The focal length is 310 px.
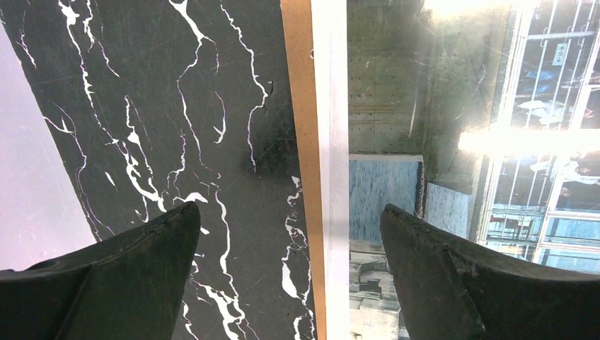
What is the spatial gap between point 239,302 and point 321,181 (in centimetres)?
11.2

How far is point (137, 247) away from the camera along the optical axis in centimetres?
9.0

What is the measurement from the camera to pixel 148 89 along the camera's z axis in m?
0.17

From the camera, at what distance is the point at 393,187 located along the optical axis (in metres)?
0.15

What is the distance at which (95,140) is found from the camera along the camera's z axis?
189 millimetres

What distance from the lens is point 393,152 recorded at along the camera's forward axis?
5.53 inches

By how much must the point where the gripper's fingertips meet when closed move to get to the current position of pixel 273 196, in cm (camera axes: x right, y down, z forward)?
(-0.9, -0.5, 2.0)

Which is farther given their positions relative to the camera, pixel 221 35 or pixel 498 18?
pixel 221 35

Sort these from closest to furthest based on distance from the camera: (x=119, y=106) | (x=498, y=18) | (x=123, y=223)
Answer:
(x=498, y=18), (x=119, y=106), (x=123, y=223)

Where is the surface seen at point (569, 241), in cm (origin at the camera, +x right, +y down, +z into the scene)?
(12.1, 3.0, 13.3)

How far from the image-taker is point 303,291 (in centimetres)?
19.0

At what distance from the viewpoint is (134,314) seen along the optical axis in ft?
0.29

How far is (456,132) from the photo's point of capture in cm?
12.9

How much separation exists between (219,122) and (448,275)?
0.12 metres

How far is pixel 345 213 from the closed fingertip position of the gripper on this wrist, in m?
0.03

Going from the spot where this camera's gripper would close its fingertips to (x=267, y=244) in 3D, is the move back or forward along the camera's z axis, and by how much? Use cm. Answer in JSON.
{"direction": "forward", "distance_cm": 3.4}

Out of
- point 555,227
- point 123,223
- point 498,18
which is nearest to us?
point 498,18

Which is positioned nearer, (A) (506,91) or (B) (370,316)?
(A) (506,91)

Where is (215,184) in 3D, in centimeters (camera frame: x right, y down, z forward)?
(-4.6, 0.7, 17.7)

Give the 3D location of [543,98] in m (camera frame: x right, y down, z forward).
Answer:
(0.096, -0.029, 0.116)

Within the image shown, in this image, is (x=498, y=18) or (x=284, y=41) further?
(x=284, y=41)

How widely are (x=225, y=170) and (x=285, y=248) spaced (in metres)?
0.06

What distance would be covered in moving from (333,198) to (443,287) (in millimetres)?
76

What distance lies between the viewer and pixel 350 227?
0.16 m

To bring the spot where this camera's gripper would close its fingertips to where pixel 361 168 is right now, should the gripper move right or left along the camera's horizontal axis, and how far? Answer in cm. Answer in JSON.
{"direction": "right", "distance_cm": 3.4}

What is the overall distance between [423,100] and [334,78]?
39 millimetres

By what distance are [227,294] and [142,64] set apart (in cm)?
15.3
